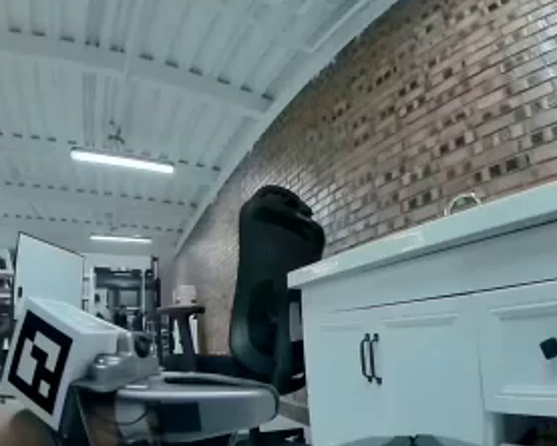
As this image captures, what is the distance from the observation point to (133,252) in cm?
514.9

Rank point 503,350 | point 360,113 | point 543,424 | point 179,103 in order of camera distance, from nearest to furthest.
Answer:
point 503,350, point 543,424, point 360,113, point 179,103

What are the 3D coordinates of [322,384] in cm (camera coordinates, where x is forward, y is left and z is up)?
(85.3, -10.6, -48.8)

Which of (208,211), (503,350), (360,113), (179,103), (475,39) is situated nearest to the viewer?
(503,350)

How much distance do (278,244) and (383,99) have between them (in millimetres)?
924

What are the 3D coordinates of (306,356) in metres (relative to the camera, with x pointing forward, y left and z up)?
(0.955, -0.071, -0.432)

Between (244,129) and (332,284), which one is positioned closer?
(332,284)

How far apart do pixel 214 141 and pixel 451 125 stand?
10.737 ft

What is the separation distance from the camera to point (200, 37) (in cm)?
256.4

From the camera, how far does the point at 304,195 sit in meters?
2.099

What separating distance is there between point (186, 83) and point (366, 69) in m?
1.849

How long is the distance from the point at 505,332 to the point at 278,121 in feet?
8.665

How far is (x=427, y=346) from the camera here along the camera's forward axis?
521mm

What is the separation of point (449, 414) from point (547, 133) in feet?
2.957

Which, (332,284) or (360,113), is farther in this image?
(360,113)

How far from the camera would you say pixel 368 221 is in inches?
57.12

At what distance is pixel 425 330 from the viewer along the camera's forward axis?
53.4cm

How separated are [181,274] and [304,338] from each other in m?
4.406

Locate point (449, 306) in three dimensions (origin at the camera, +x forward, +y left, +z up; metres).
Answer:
(0.489, -0.310, -0.152)

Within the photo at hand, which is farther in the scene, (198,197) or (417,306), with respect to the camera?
(198,197)

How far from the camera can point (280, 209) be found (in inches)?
48.63

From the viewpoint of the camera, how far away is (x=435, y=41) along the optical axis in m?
1.234

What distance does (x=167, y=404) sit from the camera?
0.606 feet
